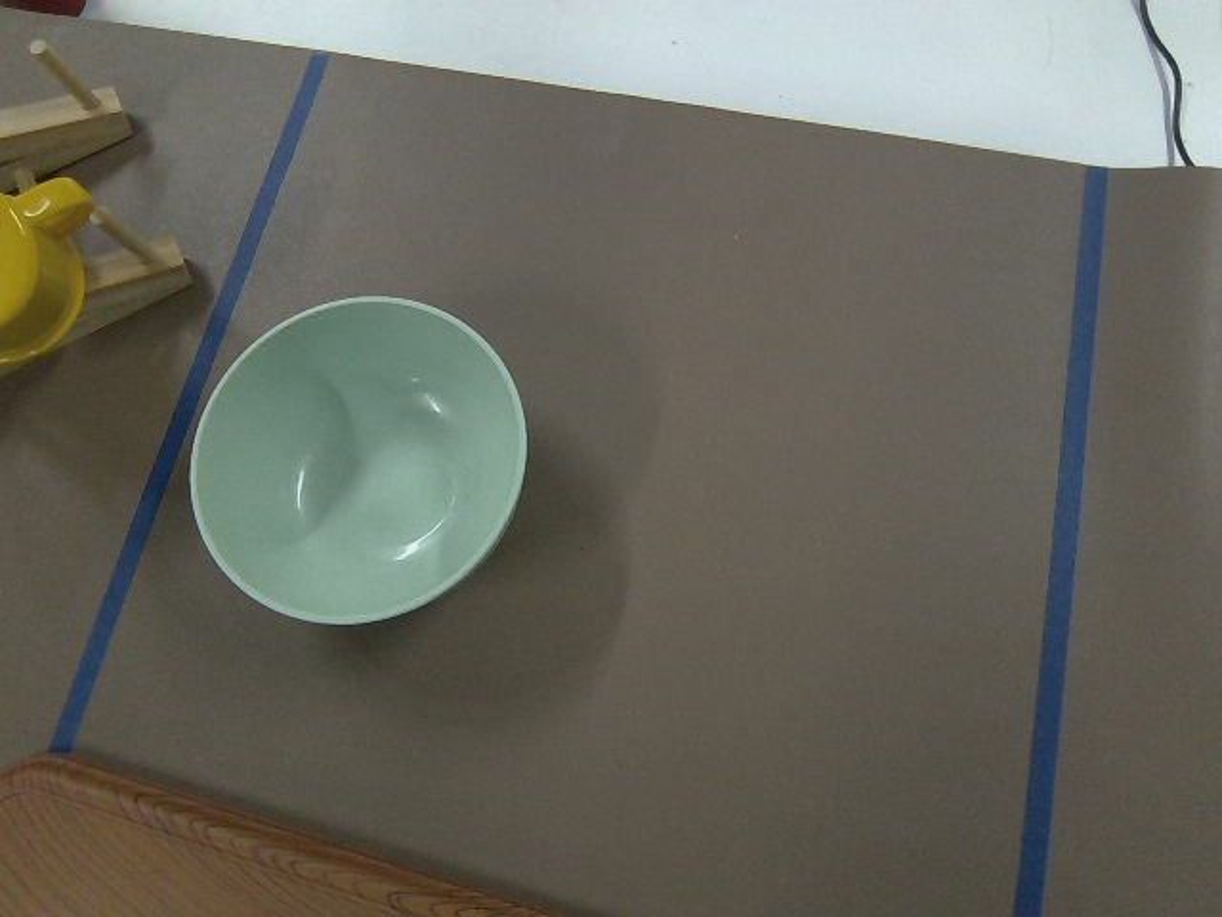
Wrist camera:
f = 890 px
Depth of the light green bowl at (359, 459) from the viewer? About 40 cm.
